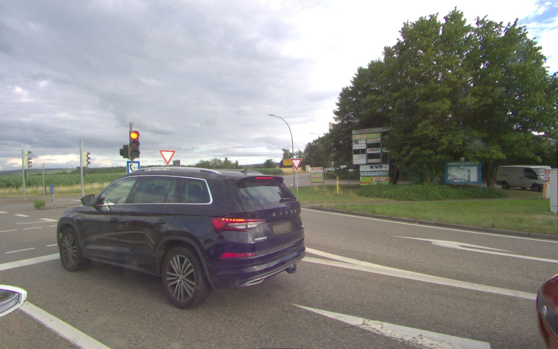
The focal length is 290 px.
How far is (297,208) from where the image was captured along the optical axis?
3.90 meters

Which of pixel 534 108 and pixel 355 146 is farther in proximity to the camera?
pixel 355 146

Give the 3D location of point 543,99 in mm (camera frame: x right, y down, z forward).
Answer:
(15407, -4491, 16635)

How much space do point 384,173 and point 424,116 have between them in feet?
17.6

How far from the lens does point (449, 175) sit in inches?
786

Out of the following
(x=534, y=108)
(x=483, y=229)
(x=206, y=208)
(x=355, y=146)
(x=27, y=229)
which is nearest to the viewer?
(x=206, y=208)

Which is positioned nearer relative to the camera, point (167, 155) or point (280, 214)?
point (280, 214)

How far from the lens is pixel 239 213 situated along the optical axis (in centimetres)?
311

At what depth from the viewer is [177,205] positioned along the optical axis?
3.53m

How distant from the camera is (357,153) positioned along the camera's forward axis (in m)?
27.8

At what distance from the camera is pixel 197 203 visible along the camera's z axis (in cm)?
345

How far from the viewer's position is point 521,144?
17.1 meters

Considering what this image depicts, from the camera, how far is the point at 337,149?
28746 mm

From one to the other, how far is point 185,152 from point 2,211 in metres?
9.71

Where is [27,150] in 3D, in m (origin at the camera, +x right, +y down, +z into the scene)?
(-19.15, -2.17, 21.65)

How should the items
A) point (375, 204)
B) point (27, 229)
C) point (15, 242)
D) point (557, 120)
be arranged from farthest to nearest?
point (557, 120), point (375, 204), point (27, 229), point (15, 242)

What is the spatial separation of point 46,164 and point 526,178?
144 ft

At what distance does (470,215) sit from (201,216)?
11.0 metres

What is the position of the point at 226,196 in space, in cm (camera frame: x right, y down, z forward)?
(-62, 19, 330)

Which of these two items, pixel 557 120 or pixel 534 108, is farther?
pixel 534 108

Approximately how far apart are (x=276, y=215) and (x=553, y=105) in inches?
815

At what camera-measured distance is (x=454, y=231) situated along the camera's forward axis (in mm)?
8364

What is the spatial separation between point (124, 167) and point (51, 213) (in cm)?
498
